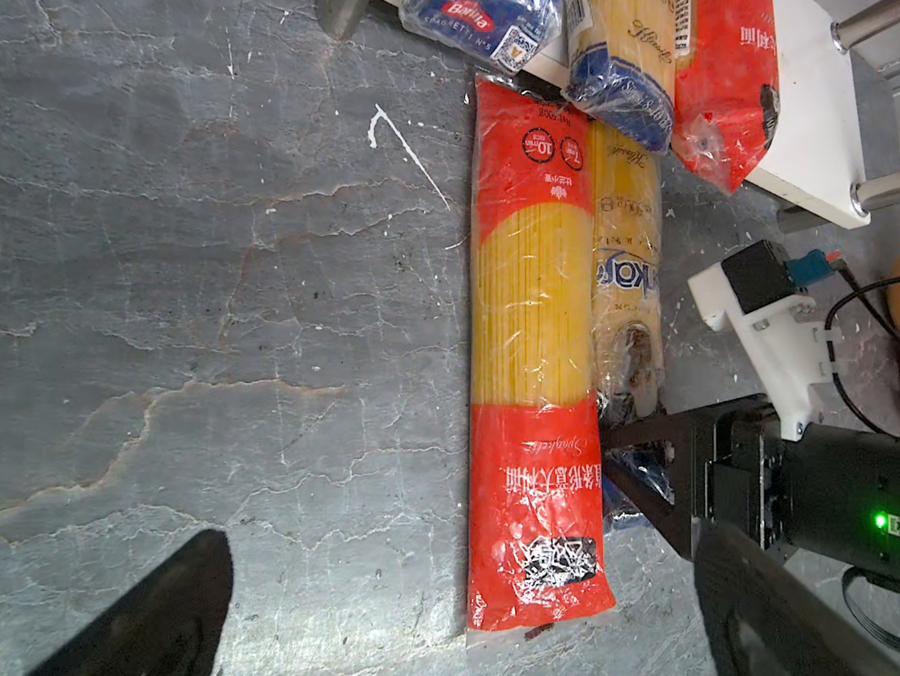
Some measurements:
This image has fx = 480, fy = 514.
Is the blue-ended bag @ (626, 265) within 50 millimeters of the gripper's line of approach? Yes or no? Answer: No
Advance the TCP 100 millimeters along its approach direction: would it remain short of the blue-ended bag @ (626, 265)? Yes or no? Answer: Yes
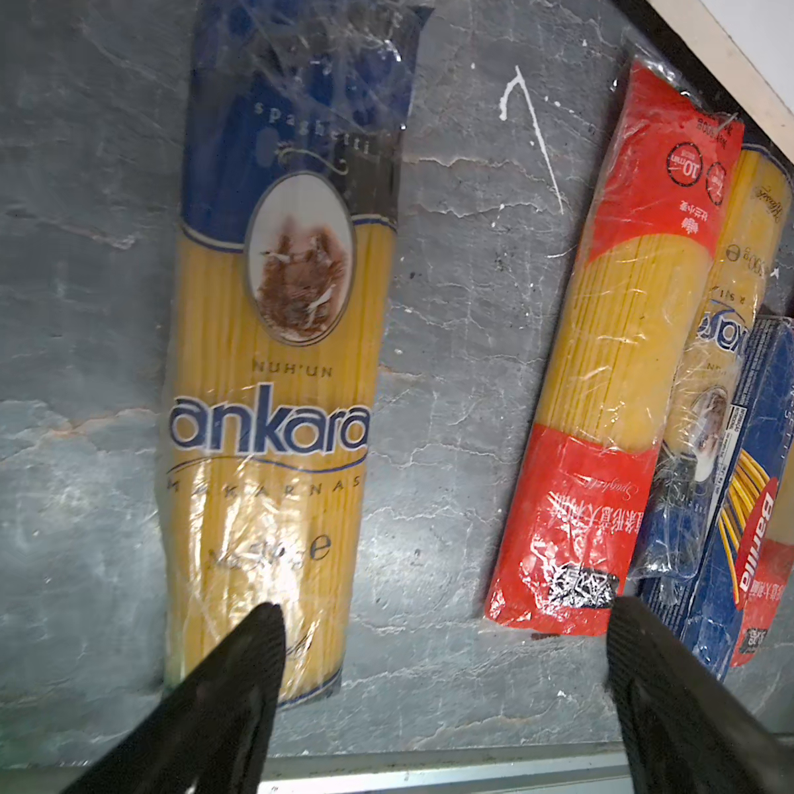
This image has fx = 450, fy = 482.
Advance the TCP 110 millimeters along its approach direction: would it remain short of the lone Ankara bag @ (272, 384)? Yes or no? Answer: No
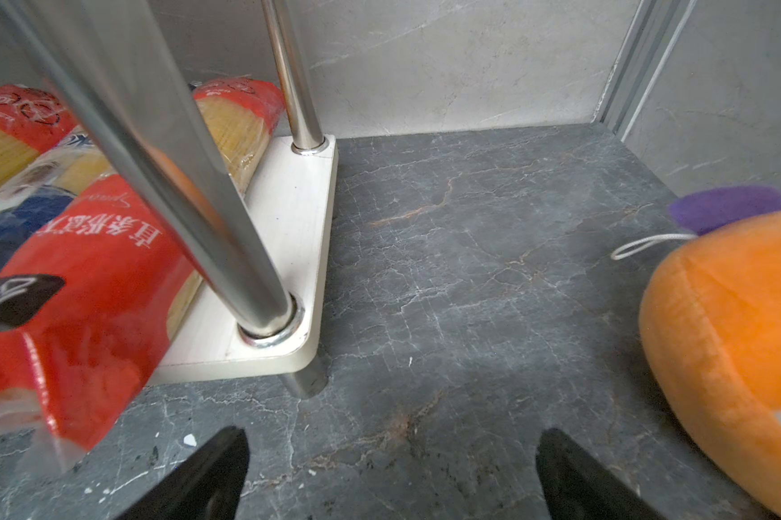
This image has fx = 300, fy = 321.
Advance the TCP 42 millimeters along its approach direction: would it remain short of the toy @ (748, 348)? Yes or no? Answer: No
